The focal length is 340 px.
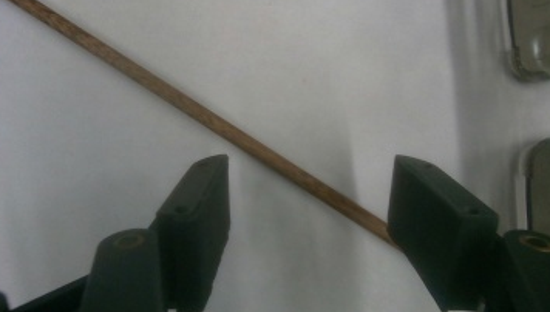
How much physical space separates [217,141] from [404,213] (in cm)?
6.9

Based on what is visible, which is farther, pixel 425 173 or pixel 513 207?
pixel 513 207

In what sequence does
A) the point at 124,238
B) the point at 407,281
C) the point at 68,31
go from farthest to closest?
the point at 407,281 > the point at 68,31 > the point at 124,238

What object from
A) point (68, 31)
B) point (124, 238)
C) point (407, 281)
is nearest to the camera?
point (124, 238)

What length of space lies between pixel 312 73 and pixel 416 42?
0.138ft

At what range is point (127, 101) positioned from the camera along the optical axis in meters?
0.12

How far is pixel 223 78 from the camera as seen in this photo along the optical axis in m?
0.12

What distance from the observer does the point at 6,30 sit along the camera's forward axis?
0.372 ft

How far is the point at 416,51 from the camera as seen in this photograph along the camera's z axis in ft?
0.42

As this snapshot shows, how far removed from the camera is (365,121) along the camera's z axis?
0.13 metres

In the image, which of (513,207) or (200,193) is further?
(513,207)

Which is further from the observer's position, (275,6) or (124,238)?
(275,6)

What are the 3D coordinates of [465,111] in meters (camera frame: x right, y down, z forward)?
(0.076, -0.017, 0.131)

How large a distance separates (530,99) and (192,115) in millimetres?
134

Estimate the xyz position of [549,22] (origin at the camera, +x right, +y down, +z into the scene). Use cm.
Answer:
(9.2, -4.5, 11.1)

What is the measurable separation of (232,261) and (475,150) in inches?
4.15

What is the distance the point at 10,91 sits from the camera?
0.378 ft

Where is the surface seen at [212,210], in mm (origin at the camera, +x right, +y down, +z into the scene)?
(-14, 13, 77)

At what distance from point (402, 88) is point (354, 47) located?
2.5 cm

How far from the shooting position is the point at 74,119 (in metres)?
0.12

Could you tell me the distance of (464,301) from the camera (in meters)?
0.07

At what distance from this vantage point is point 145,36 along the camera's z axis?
0.387 ft

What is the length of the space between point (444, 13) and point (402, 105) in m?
0.04
